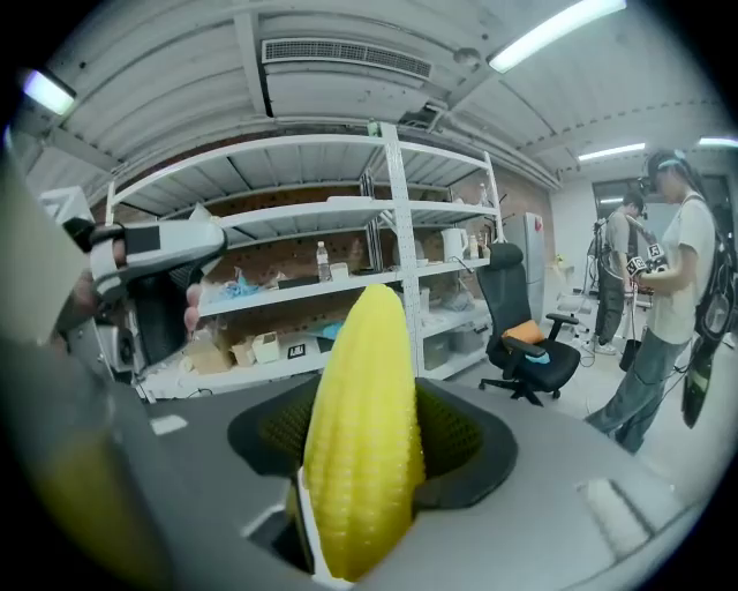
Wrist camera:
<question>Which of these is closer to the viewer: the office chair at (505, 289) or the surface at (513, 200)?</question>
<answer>The office chair at (505, 289)</answer>
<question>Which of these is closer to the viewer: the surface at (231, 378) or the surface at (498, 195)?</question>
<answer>The surface at (231, 378)</answer>
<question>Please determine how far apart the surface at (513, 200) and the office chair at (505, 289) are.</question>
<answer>~2.37 m</answer>
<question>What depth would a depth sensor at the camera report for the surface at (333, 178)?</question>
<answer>~1.31 m</answer>
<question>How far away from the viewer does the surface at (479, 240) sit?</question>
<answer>~1.33 m</answer>
